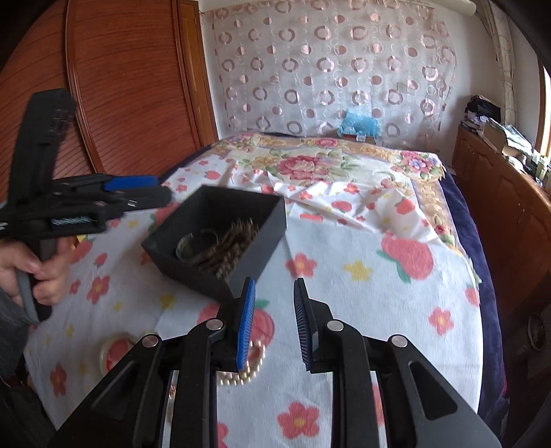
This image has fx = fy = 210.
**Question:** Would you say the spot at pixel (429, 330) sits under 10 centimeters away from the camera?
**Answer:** Nope

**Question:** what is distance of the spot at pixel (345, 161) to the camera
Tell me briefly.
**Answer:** Close to 102.5 centimeters.

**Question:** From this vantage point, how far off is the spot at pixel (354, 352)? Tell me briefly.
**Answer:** Estimated at 6.1 centimeters.

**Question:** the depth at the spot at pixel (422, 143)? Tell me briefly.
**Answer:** I'd say 145.1 centimeters.

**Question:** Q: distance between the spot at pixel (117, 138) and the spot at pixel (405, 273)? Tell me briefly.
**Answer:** approx 112.0 centimeters

